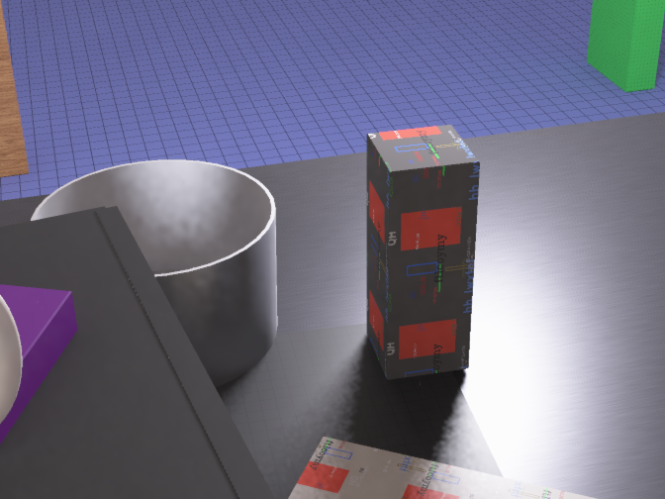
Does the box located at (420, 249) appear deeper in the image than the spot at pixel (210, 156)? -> No.
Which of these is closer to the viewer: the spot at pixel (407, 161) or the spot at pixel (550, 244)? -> The spot at pixel (407, 161).
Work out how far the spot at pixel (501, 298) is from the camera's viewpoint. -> 1032 mm.
